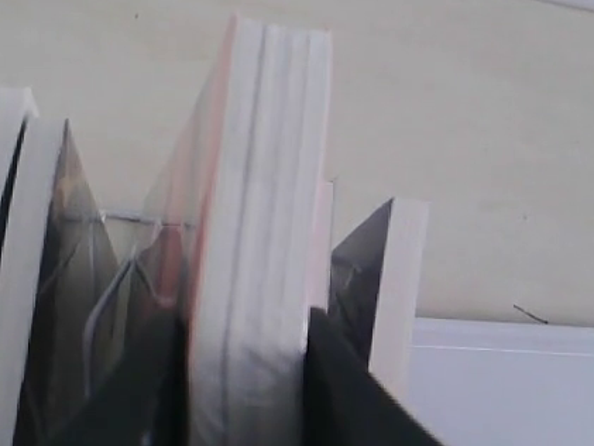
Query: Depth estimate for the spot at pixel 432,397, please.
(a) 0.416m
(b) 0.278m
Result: (a)
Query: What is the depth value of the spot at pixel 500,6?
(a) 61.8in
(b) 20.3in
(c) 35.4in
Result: (b)
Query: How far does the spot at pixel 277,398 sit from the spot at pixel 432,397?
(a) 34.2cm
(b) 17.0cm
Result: (a)
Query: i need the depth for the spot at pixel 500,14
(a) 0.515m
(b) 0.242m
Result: (a)
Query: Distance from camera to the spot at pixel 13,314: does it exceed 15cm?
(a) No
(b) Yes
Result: (b)
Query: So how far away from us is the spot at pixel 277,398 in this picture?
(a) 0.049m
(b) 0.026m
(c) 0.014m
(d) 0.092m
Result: (d)
